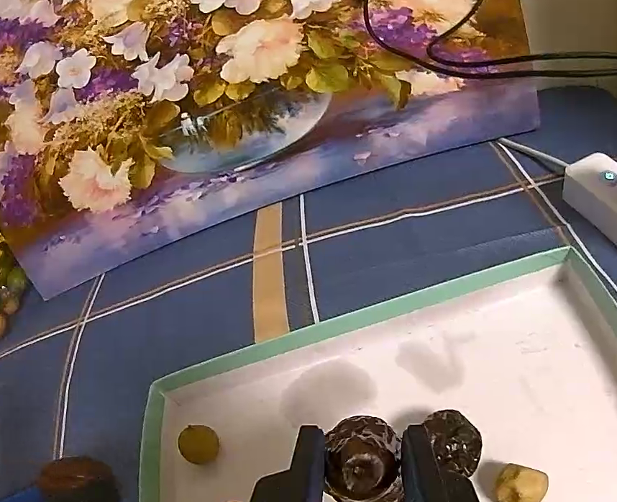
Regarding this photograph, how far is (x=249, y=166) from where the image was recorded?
41.2cm

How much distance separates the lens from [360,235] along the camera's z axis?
1.157 ft

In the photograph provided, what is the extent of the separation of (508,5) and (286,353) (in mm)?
359

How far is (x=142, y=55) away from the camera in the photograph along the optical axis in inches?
13.97

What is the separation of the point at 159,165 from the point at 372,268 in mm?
231

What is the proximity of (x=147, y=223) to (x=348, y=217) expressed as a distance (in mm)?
208

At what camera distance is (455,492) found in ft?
0.254

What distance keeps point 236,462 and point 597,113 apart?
1.597 ft

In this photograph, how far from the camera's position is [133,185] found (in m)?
0.414

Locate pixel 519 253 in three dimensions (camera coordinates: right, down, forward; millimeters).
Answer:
(151, -2, 292)

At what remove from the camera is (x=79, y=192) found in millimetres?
414

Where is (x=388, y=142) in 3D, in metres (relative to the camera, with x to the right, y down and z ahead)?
(0.073, -0.103, 0.403)

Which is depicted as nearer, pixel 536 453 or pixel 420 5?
pixel 536 453

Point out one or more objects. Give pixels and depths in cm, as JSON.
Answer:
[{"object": "smaller dark date", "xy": [364, 464], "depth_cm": 11.1}]

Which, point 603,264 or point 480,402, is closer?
point 480,402

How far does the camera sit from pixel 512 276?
0.825 ft

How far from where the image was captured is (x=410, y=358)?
256 mm

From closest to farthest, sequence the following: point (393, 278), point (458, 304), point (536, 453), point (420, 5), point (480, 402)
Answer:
1. point (536, 453)
2. point (480, 402)
3. point (458, 304)
4. point (393, 278)
5. point (420, 5)
